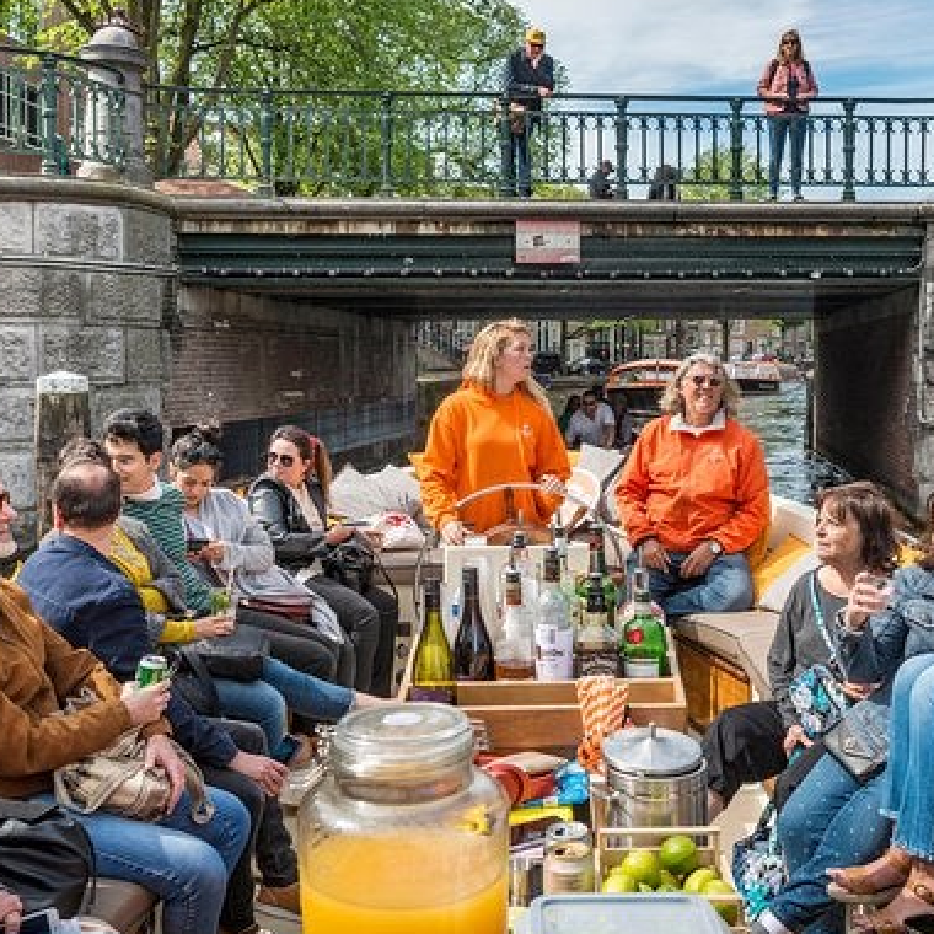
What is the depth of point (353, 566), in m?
5.855
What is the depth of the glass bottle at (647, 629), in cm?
413.3
